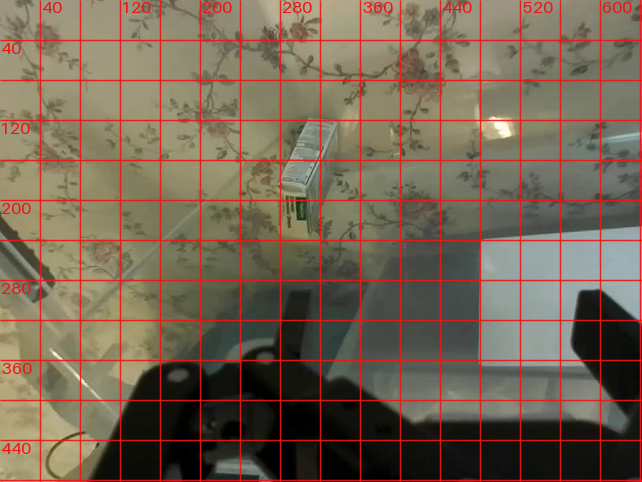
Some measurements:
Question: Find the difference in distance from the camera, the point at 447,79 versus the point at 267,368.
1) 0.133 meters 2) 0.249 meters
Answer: 2

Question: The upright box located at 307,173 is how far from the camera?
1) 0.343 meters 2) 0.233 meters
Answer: 1

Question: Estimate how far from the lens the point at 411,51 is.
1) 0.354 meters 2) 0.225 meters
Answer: 1

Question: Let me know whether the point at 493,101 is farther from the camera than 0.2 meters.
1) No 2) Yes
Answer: 2

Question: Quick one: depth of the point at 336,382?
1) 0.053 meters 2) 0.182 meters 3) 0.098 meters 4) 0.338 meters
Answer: 3

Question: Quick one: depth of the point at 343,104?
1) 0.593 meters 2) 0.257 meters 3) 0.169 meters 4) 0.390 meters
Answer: 4

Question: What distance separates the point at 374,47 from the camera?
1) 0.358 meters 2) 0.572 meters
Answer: 1

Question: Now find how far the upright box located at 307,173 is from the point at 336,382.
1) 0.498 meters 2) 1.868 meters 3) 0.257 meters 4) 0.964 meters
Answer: 3

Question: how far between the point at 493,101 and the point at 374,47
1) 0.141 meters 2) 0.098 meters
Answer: 2

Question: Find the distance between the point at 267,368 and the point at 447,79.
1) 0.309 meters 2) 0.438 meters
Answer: 1

